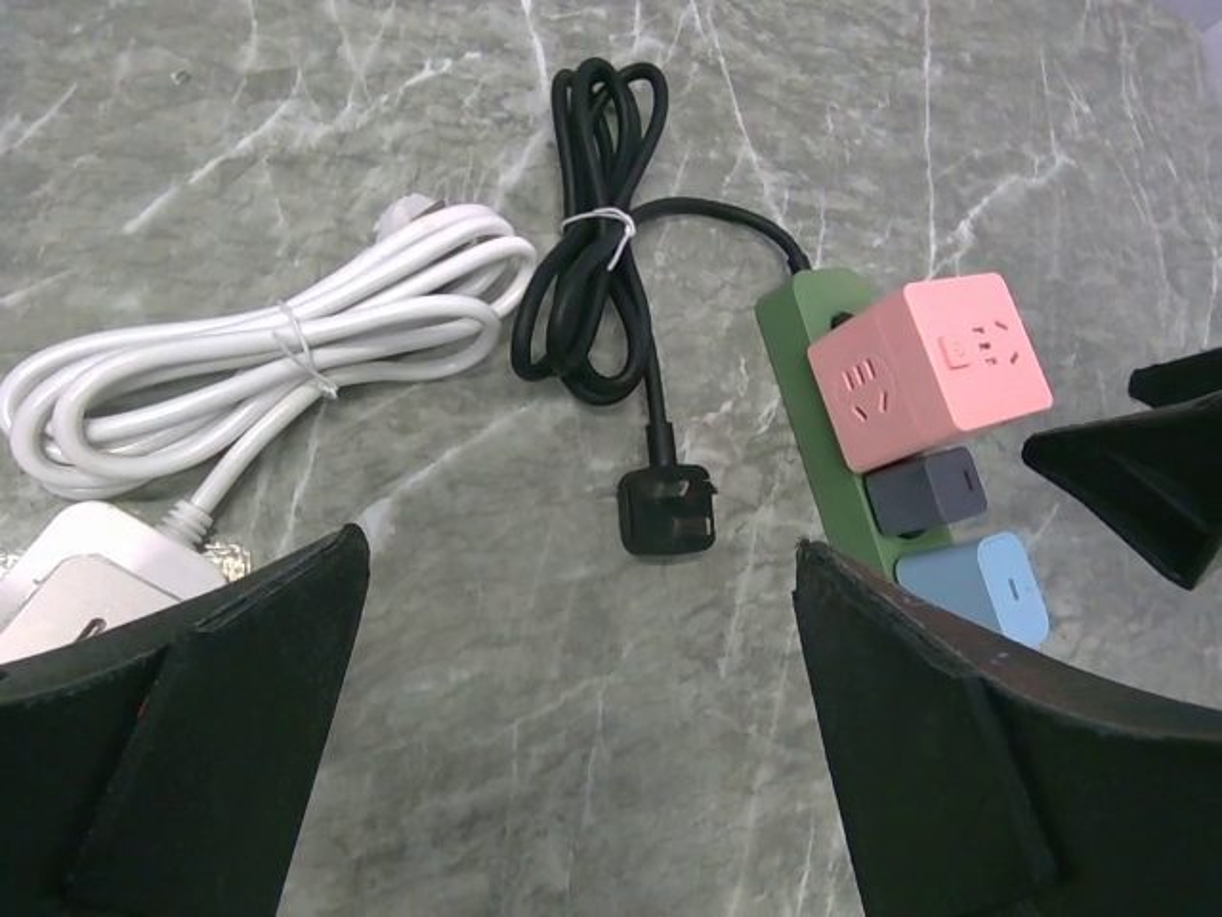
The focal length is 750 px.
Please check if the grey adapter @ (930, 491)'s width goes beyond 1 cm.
Yep
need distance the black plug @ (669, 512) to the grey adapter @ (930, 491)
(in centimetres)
Approximately 10.2 cm
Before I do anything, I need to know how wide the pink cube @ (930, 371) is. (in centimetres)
Approximately 5.7 cm
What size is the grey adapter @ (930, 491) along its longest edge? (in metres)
Approximately 0.043 m
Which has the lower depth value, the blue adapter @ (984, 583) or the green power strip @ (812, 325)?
The blue adapter
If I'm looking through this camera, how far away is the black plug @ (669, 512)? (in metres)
Approximately 0.288 m
